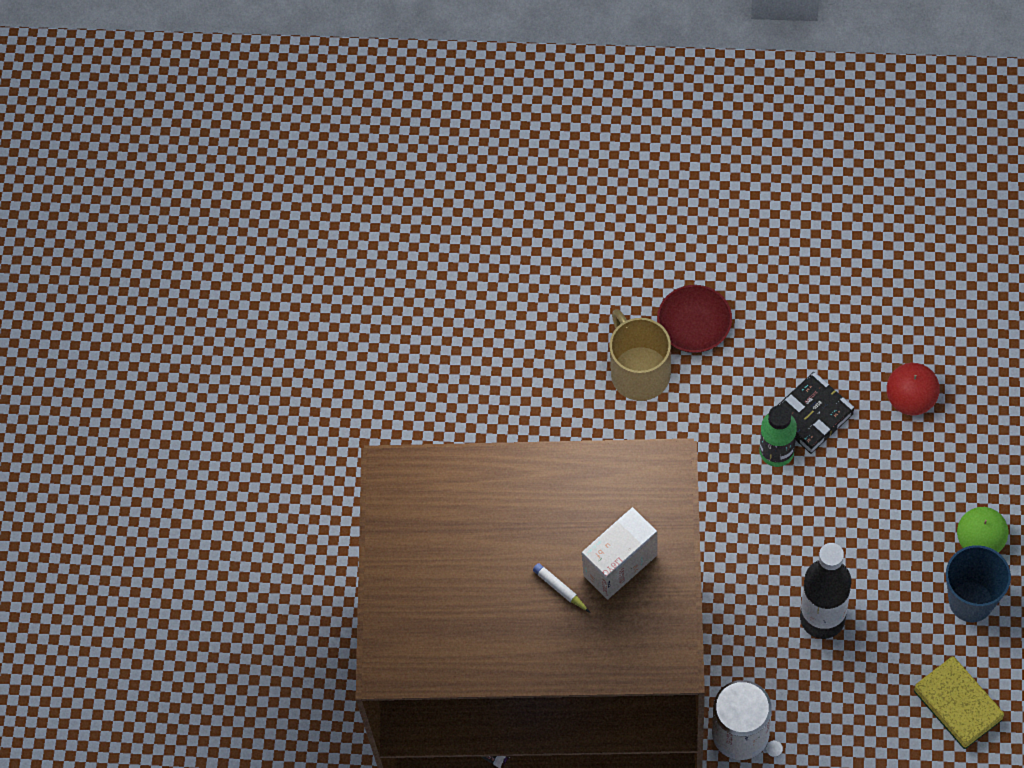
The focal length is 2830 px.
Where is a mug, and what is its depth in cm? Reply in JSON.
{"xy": [639, 357], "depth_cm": 391.0}
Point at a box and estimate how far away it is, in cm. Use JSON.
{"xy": [619, 553], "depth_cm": 323.0}
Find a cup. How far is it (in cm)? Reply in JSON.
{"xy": [976, 582], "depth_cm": 374.7}
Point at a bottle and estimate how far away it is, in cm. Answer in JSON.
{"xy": [826, 594], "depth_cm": 359.4}
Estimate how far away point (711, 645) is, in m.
3.734
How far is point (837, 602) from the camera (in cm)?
361.1
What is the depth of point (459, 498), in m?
3.351
